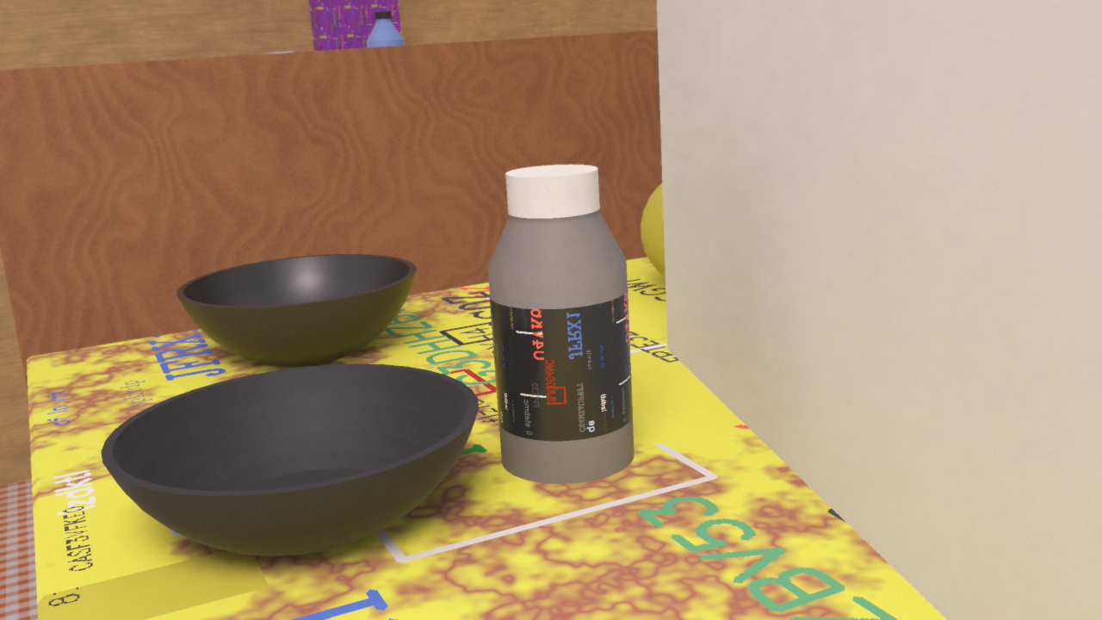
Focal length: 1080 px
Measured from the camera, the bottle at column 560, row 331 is 340 millimeters away.
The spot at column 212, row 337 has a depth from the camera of 491 millimeters.
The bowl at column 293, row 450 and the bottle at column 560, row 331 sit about 105 millimeters from each other.
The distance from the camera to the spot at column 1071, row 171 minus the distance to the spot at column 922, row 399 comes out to -64 millimeters.
